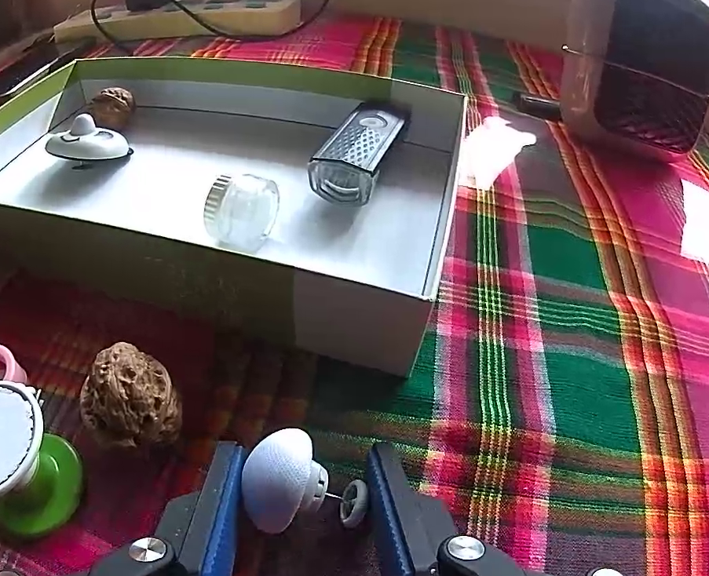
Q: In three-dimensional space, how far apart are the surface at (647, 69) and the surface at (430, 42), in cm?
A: 23.0
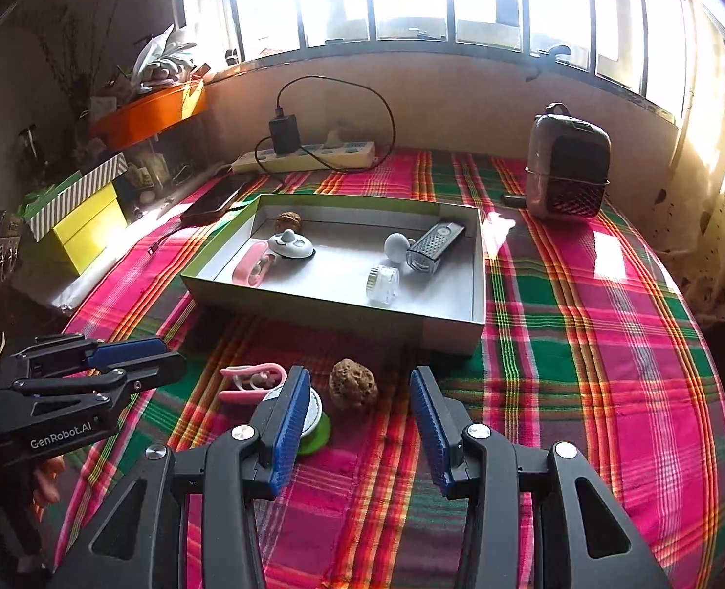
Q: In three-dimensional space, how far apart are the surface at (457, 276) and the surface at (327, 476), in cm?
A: 18.7
